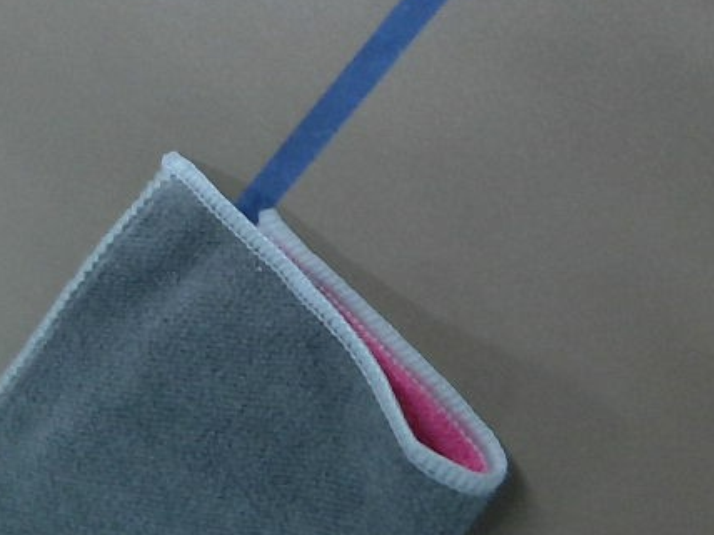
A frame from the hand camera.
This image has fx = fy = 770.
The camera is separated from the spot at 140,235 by 23.2 cm.
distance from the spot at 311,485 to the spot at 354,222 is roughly 7.5 cm
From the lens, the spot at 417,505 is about 21.1 cm away.
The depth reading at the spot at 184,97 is 22.7 cm.
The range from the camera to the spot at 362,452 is 21.5 cm.
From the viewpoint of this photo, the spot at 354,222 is 21.5 cm away.
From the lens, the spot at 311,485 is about 22.1 cm away.
